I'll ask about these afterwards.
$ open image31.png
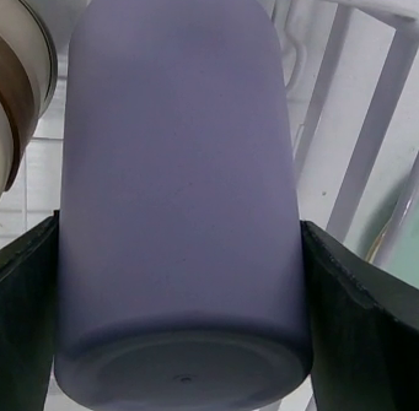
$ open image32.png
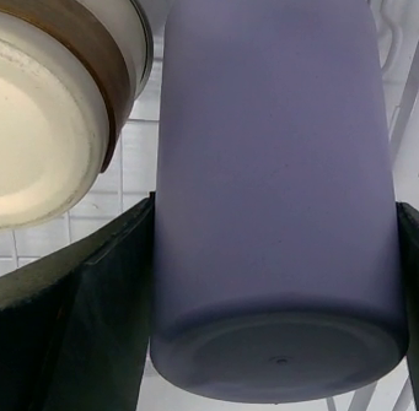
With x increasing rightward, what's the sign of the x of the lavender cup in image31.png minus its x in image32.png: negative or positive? Negative.
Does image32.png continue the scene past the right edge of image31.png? No.
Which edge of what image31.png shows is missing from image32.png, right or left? Right.
